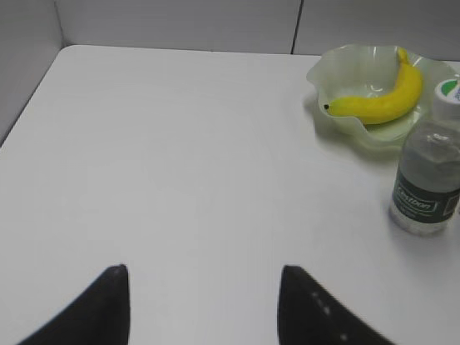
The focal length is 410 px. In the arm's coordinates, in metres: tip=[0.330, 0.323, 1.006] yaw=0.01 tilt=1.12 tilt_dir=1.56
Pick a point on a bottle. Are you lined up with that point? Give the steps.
Bottle: pixel (425, 196)
Spot straight below the gripper: below the picture
Offset right in the picture ≈ 0.229 m
Offset up in the picture ≈ 0.215 m
Picture right, in the arm's axes = (cos(yaw), sin(yaw)) = (cos(0.01), sin(0.01)) = (1.000, 0.010)
Picture up, in the arm's axes = (-sin(yaw), cos(yaw)) = (-0.010, 1.000)
Move = offset right × picture right + offset up × picture up = 0.229 × (1.000, 0.010) + 0.215 × (-0.010, 1.000) = (0.227, 0.217) m
New position = tip + move = (0.330, 0.323) + (0.227, 0.217) = (0.557, 0.540) m
Distance to move = √(0.227² + 0.217²) = 0.314 m
Lined up (within 0.02 m)? 0.314 ≥ 0.02, so no
